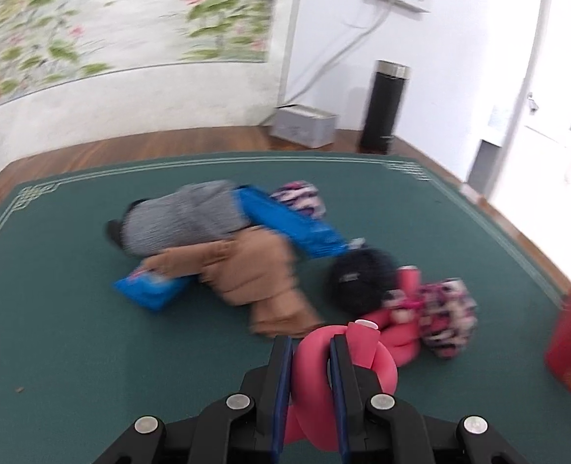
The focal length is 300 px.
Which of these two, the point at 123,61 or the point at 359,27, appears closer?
the point at 123,61

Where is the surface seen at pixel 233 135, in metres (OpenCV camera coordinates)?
(-0.105, -0.194, 0.580)

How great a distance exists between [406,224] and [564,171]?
1.461 meters

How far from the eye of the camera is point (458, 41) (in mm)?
615

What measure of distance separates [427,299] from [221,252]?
0.139 metres

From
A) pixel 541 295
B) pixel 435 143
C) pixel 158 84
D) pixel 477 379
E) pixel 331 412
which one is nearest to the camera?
pixel 331 412

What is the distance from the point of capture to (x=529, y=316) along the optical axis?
23.9cm

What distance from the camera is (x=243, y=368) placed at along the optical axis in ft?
0.597

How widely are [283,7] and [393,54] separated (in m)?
0.297

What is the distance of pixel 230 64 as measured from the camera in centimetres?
56.0

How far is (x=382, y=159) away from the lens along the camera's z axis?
0.542 meters

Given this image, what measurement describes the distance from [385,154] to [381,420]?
60.9 cm

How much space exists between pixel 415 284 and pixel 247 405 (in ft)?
0.581

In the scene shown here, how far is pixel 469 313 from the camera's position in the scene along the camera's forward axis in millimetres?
185

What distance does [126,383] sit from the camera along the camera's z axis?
160mm

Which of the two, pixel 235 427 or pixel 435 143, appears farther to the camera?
pixel 435 143

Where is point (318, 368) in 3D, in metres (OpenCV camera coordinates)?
(0.012, 0.051, 0.104)

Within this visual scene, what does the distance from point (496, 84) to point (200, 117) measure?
0.883m

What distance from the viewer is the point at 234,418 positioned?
0.225ft

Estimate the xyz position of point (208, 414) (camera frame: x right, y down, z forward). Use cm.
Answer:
(-2.2, 4.9, 7.0)

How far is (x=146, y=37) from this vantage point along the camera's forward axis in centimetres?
47.3

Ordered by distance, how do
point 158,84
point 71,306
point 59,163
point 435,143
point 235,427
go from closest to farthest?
point 235,427
point 71,306
point 59,163
point 158,84
point 435,143
